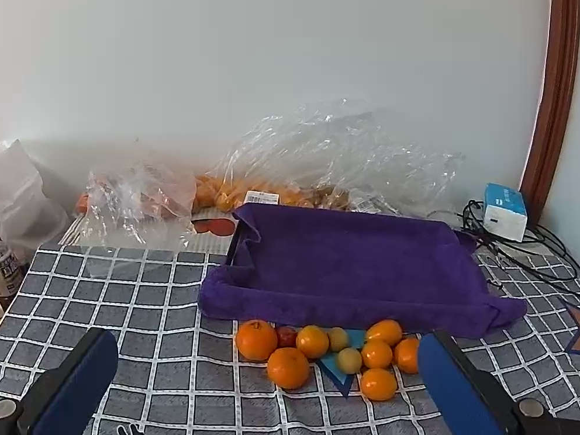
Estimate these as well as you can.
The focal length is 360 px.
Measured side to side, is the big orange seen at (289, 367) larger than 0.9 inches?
yes
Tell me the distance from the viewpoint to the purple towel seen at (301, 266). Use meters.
0.483 meters
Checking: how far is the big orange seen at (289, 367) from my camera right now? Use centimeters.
31.4 centimeters
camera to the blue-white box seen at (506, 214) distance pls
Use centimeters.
57.0 centimeters
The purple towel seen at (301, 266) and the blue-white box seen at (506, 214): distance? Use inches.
16.5 inches
